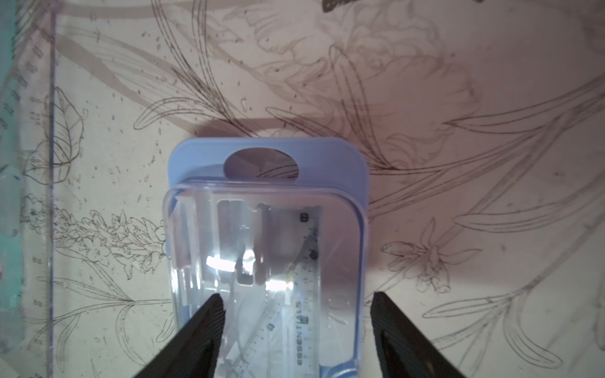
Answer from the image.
distance gripper fingertips→the pale blue plastic case at (227, 219)?
Answer:
about 5.0 centimetres
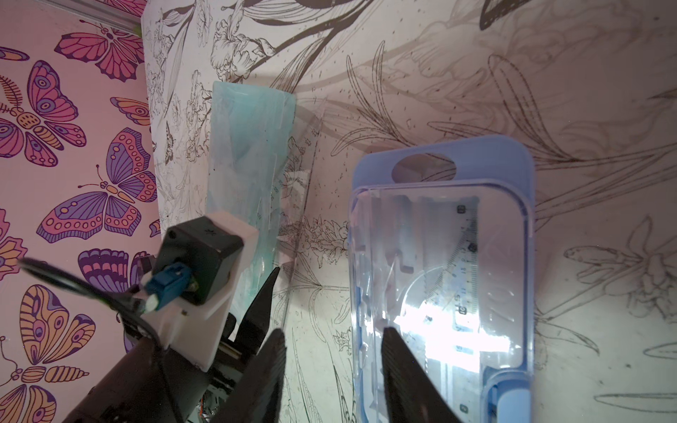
distance gripper fingertips→the blue case at (440, 240)?
Answer:
about 8.0 centimetres
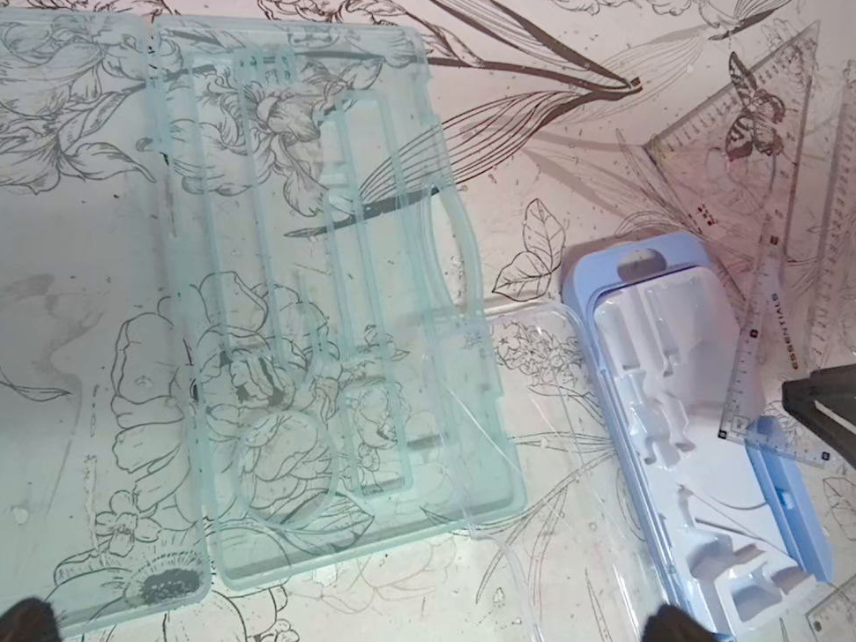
distance gripper fingertips→the ruler at (846, 617)?
Answer:
about 39.1 centimetres
